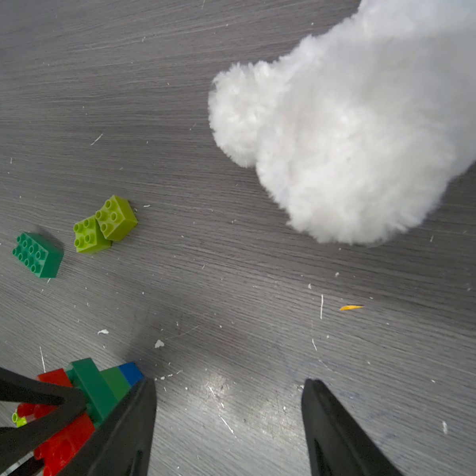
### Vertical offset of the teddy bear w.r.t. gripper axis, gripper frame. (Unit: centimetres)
Up by 7.9 centimetres

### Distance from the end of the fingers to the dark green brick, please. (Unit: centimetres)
About 32.9 centimetres

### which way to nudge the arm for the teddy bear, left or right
Right

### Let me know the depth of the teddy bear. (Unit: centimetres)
About 7.0 centimetres

